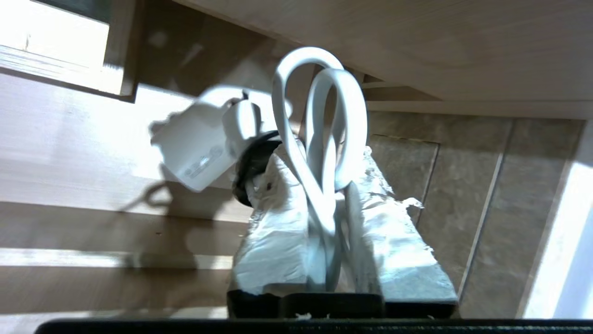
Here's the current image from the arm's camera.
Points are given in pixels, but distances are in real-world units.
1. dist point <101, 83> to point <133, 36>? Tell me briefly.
About 69 mm apart.
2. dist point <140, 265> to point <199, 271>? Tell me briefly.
About 69 mm apart.
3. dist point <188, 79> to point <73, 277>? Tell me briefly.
About 290 mm apart.
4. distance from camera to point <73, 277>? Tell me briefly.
Looks like 315 mm.
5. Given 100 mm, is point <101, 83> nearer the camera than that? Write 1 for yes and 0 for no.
0
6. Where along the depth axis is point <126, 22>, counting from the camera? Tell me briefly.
Point <126, 22> sits about 311 mm away.
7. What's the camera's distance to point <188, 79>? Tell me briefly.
Looks like 441 mm.
